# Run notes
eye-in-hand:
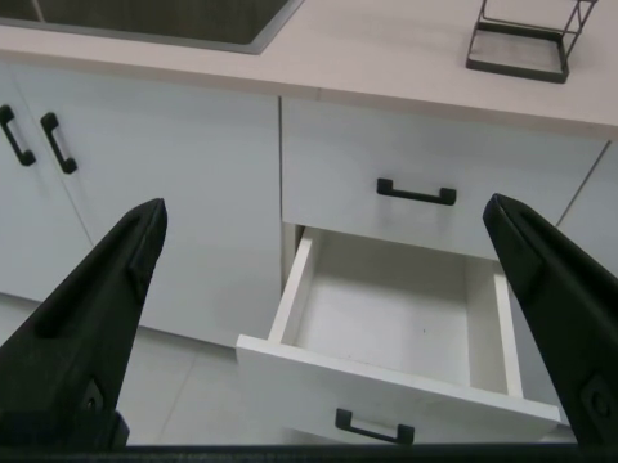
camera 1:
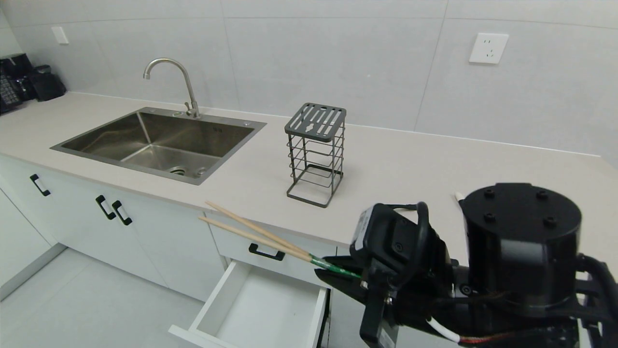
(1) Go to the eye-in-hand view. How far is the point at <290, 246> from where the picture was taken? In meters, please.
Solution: Approx. 0.690 m
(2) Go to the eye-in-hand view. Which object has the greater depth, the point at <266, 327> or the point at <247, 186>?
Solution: The point at <266, 327>
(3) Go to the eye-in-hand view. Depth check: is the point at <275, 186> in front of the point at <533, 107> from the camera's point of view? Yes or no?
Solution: No
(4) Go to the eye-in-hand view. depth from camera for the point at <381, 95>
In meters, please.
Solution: Approx. 0.470 m
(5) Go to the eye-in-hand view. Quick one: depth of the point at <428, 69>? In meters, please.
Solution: Approx. 0.528 m
